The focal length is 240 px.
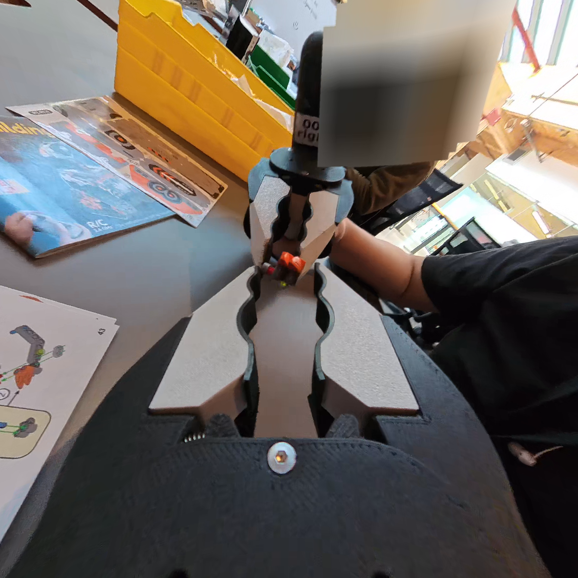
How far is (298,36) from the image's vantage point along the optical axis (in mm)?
2637

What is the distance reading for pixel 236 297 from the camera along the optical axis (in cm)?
10.5

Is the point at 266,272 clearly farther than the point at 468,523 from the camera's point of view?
Yes

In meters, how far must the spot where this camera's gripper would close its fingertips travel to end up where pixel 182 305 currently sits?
0.098

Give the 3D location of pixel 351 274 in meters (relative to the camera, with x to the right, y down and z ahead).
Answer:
(0.108, -0.025, 0.418)

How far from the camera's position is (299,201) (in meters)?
0.235

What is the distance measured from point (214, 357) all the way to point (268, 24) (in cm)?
375.4

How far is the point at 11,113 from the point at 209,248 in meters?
0.184

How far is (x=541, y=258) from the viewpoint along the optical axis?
1.017 ft

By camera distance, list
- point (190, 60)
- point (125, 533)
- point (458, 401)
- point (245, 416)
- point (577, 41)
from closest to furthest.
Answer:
point (125, 533), point (458, 401), point (245, 416), point (190, 60), point (577, 41)

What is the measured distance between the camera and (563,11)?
4010 millimetres

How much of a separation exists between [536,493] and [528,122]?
722.2 cm

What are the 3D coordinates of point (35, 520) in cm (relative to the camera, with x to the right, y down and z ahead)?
(-9.9, 9.0, 9.5)

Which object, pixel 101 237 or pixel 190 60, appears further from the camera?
pixel 190 60

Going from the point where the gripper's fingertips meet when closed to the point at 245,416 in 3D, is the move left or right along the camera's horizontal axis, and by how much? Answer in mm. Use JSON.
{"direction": "left", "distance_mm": 30}

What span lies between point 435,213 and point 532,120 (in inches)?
98.81

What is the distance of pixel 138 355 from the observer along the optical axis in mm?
153

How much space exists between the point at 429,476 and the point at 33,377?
16.6cm

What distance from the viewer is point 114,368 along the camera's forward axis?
0.140 metres

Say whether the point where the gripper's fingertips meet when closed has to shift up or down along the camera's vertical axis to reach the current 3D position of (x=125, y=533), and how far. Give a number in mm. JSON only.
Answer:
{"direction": "down", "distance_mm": 56}

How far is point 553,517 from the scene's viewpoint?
0.679 feet

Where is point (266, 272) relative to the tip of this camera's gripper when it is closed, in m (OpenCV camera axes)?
(-0.013, 0.004, -0.007)

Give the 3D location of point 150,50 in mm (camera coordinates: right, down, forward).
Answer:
(-162, -279, 284)

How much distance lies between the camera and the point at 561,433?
0.225 metres

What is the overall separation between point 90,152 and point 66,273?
0.141 metres

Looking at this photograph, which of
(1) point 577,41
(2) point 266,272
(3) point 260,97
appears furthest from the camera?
(1) point 577,41

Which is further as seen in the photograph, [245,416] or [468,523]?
[245,416]
